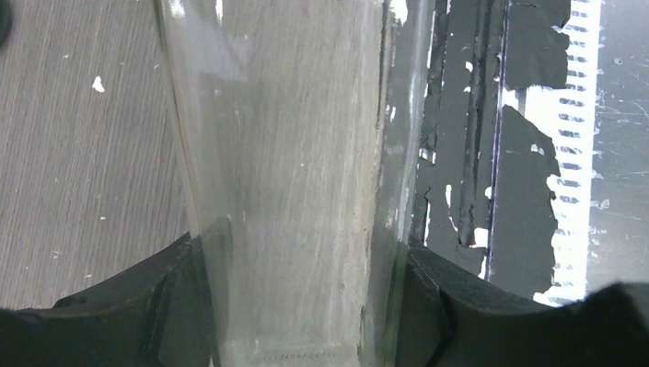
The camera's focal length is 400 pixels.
What's the camera depth reading for the spot at (434, 243) in centimetres?

~25.5 cm

What depth would a depth sensor at the camera report for the spot at (590, 44) in centimetres?

~28.1 cm

Q: distance between the spot at (179, 227) and the spot at (622, 203) in centimetres?

~28.8 cm

